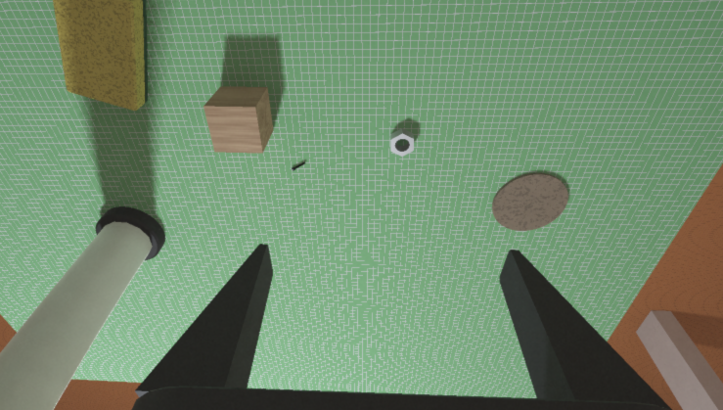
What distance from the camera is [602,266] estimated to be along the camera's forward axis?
56.6 centimetres

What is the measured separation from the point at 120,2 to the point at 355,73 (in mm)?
227

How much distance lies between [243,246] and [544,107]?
16.95 inches

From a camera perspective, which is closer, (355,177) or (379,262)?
(355,177)

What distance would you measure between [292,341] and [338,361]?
0.10 m

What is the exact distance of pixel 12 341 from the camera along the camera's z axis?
1.216 feet

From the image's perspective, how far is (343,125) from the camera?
0.44 m

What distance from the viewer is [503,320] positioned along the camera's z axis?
0.65 meters

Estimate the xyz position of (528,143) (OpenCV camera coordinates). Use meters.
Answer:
(0.190, -0.071, 0.449)

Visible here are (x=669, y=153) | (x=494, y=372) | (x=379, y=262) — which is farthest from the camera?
(x=494, y=372)

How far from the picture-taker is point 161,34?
38.4 centimetres

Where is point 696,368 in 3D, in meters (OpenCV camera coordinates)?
(1.457, 0.711, 1.770)

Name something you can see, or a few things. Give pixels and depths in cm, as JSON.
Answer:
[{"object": "coaster", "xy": [529, 202], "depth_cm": 49.5}, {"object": "nut", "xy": [404, 148], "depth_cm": 45.0}, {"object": "block", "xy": [239, 119], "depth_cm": 38.4}, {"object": "sponge", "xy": [102, 40], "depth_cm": 36.3}]

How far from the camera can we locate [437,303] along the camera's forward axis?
2.070ft

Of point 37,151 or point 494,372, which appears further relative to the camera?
point 494,372

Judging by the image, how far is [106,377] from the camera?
0.83 metres

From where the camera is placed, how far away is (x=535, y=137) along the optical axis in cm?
44.4

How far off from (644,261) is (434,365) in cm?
38.6
